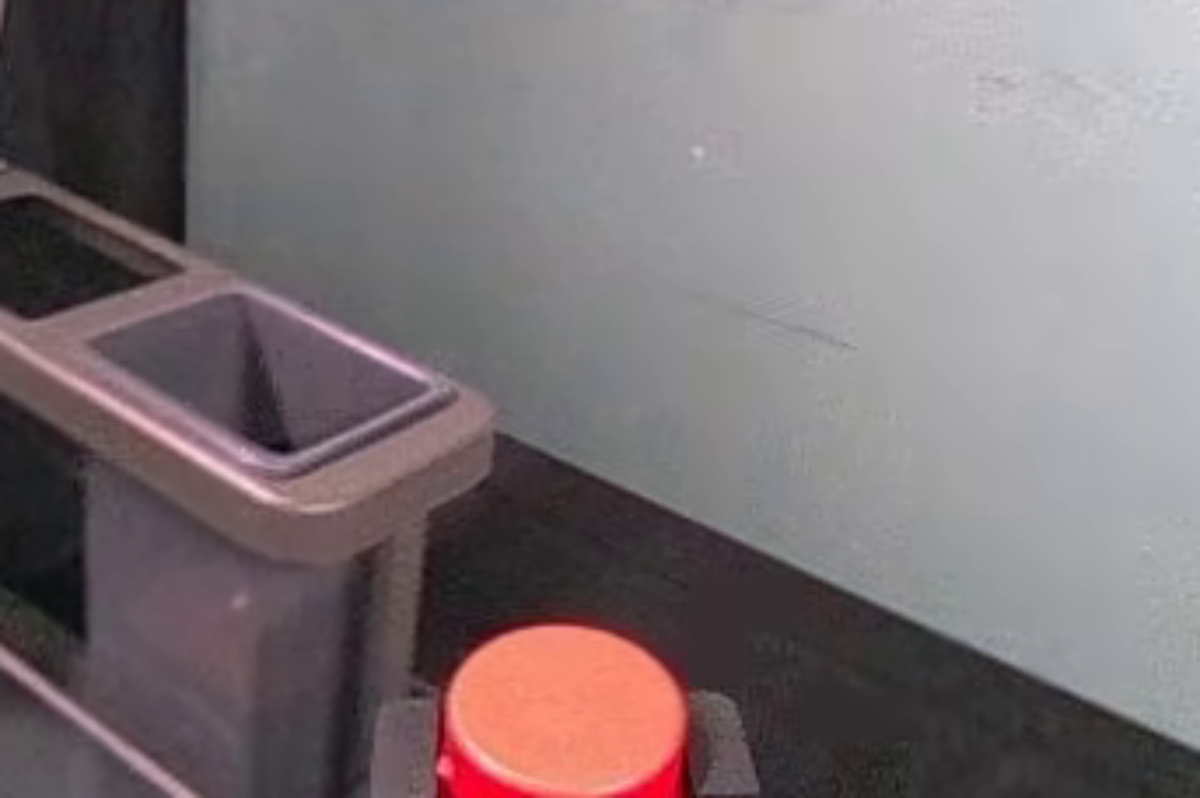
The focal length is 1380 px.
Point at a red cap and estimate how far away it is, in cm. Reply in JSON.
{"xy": [561, 764], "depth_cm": 13.3}
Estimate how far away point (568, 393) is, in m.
0.961
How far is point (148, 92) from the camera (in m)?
1.058
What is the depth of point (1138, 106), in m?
0.690
